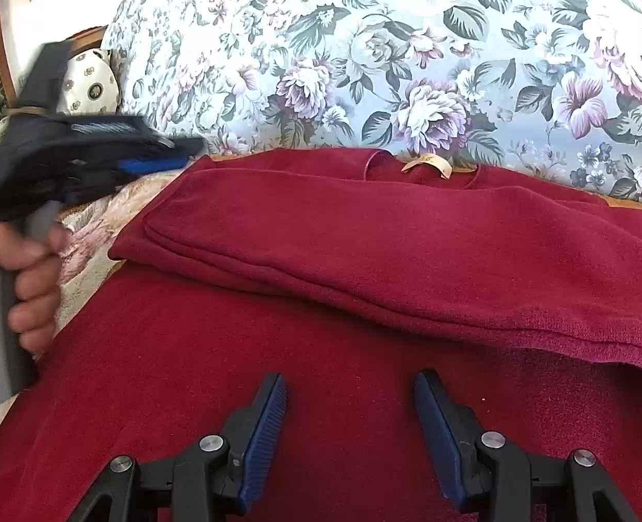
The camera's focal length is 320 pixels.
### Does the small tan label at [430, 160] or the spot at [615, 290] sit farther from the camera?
small tan label at [430, 160]

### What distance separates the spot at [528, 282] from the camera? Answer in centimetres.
11.4

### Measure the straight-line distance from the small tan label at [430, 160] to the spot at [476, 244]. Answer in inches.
5.8

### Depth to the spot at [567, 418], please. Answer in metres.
0.084

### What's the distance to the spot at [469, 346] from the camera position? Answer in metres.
0.119

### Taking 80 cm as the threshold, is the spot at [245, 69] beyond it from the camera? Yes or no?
No.

